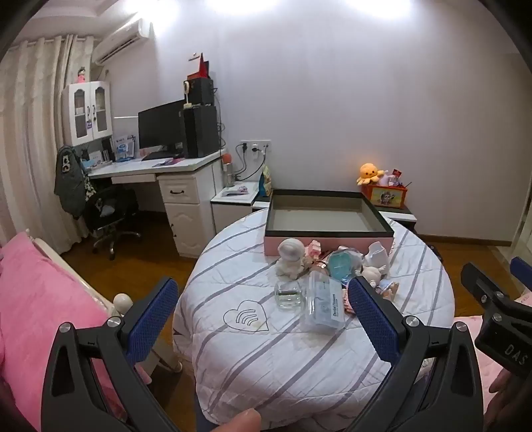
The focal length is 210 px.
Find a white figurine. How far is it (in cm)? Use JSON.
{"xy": [291, 249], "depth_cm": 35.5}
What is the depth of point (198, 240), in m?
1.44
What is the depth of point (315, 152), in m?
1.48
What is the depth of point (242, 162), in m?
1.63
